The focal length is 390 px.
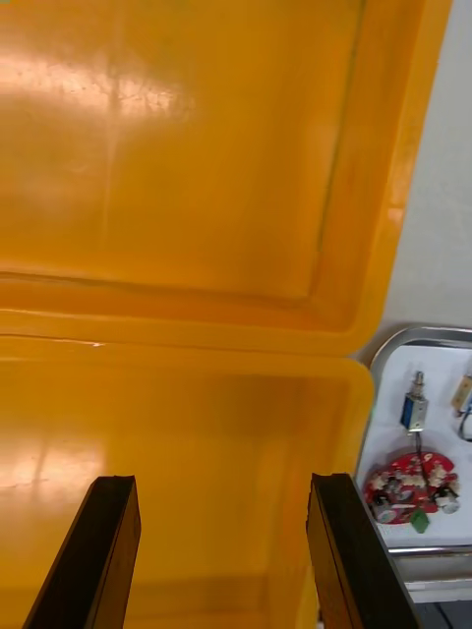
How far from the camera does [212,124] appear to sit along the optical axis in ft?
0.834

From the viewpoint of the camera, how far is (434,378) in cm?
33.4

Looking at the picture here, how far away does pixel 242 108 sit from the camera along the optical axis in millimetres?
255

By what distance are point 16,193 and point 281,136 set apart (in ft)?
0.586

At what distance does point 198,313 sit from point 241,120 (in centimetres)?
13.2

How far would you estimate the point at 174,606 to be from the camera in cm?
34.8

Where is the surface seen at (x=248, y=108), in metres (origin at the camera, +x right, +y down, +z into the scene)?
(0.014, -0.131, 0.256)

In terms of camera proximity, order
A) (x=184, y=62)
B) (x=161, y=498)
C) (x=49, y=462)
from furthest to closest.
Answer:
(x=161, y=498)
(x=49, y=462)
(x=184, y=62)

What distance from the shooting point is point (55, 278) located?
10.18 inches

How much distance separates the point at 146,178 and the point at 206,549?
1.032 feet

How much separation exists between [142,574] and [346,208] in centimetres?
34.5

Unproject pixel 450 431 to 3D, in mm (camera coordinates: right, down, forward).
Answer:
(207, 117, 353)

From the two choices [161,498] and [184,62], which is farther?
[161,498]

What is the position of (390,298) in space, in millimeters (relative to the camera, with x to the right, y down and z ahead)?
(132, -5, 309)

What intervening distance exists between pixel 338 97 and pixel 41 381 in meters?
0.289

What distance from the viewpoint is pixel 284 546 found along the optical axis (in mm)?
322

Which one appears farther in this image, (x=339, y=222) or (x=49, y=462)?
(x=49, y=462)

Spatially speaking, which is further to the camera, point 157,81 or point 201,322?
point 157,81

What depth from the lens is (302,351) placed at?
0.234m

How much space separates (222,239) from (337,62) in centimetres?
14.1

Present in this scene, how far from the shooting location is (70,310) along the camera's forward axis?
211 millimetres

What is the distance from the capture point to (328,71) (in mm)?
258

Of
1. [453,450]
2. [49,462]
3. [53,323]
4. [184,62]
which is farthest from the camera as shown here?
[453,450]
